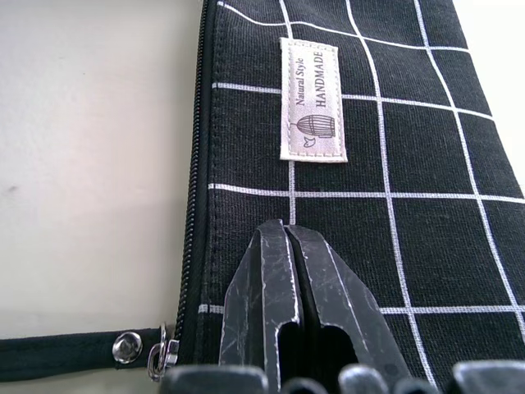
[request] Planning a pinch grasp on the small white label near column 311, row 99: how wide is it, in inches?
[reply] 0.9 inches
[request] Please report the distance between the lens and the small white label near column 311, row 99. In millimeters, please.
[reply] 121 millimeters
